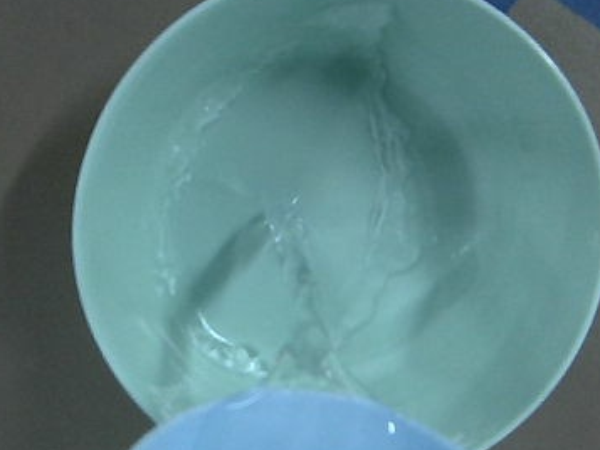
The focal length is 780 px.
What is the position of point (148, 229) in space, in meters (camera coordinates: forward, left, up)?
(0.204, 0.040, -0.001)

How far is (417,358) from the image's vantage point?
0.215 metres

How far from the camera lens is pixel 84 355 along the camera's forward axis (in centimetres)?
21.9

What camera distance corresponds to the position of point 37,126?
21.2 centimetres

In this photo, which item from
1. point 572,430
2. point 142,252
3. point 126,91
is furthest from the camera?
point 572,430

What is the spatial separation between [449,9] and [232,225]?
0.260ft

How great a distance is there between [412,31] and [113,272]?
0.092 metres

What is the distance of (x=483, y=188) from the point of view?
0.212 meters

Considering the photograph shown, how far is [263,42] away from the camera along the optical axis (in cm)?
19.5

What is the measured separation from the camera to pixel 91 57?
0.211 metres

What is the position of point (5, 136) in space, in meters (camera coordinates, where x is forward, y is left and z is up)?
(0.212, 0.083, 0.025)

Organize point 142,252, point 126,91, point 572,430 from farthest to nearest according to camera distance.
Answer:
point 572,430 > point 142,252 > point 126,91

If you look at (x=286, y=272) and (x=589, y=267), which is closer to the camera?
(x=589, y=267)

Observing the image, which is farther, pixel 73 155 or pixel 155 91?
pixel 73 155

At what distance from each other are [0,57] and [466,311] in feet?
0.477

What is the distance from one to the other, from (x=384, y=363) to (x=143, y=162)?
8.6 cm

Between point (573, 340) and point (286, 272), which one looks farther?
point (286, 272)

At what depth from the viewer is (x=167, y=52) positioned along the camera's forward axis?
0.171 metres

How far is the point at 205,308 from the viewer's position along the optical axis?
0.702ft

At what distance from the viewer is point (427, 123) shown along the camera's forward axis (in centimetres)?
21.2

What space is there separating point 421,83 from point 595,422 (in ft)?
0.364

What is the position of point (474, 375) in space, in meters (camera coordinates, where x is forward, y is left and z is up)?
(0.200, -0.044, -0.038)

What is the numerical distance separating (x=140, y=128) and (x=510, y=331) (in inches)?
4.11
